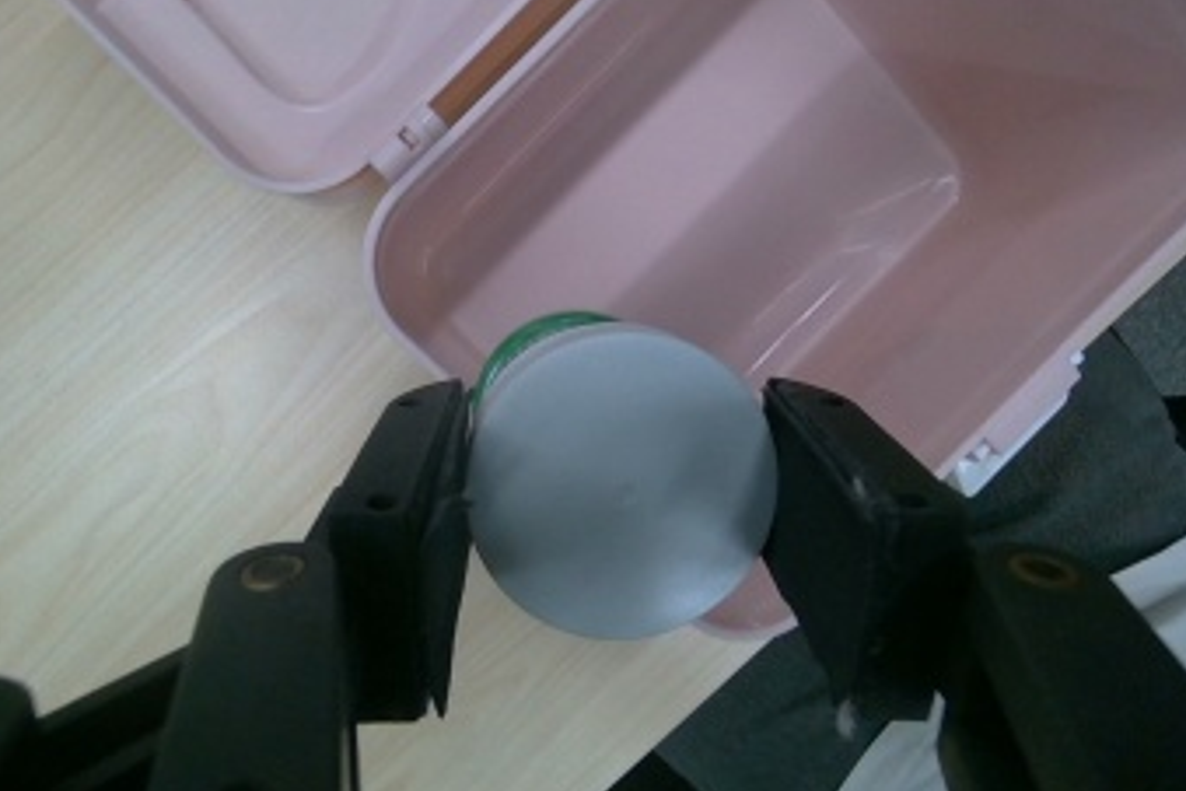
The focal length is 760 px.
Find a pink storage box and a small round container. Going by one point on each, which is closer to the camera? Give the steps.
Pink storage box: at (869, 173), depth ≈ 32.2 cm
Small round container: at (620, 446), depth ≈ 9.4 cm
Depths: 9.4 < 32.2
Answer: small round container
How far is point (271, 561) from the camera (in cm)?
7.0
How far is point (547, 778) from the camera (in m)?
0.35
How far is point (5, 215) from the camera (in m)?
0.29
